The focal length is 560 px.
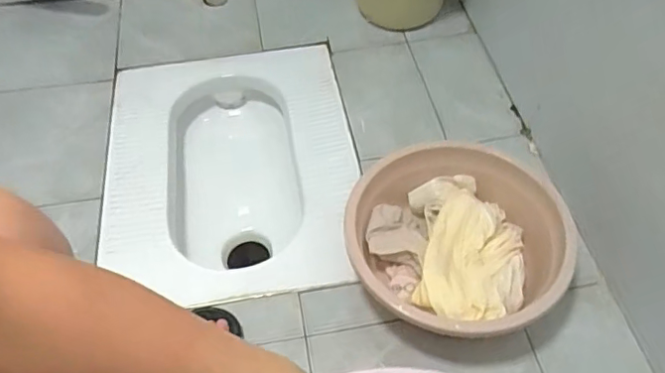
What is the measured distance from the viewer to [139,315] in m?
0.307

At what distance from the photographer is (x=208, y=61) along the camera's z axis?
1183 mm

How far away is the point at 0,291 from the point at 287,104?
0.889 meters

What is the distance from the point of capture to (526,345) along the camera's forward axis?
0.766 meters

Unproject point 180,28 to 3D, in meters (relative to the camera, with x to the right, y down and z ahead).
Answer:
(-0.341, -0.354, 1.247)

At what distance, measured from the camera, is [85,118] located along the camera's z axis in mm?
1068

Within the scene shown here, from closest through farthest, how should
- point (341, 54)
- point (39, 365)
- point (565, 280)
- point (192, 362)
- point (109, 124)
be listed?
point (39, 365) < point (192, 362) < point (565, 280) < point (109, 124) < point (341, 54)

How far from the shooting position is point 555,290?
688 millimetres

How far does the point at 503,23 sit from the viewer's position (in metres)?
1.194

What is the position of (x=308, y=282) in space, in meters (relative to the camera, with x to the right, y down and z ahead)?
(-0.037, 0.144, 0.840)

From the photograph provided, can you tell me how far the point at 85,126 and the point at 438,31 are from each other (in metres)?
0.770

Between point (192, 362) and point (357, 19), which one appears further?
point (357, 19)

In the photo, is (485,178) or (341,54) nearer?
(485,178)

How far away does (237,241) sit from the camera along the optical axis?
1070 millimetres

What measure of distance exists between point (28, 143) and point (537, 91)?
3.501 ft

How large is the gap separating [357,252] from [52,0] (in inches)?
38.57

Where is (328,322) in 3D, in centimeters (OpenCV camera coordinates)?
(-0.6, 19.7, 80.4)

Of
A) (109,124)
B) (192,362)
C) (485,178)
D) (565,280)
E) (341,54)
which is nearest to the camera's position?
(192,362)

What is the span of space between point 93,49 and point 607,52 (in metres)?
1.085

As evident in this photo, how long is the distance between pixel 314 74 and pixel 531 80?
49.8 cm

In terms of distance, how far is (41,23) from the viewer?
1.259m

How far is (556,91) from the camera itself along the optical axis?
48.55 inches

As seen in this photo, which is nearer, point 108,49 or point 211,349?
point 211,349
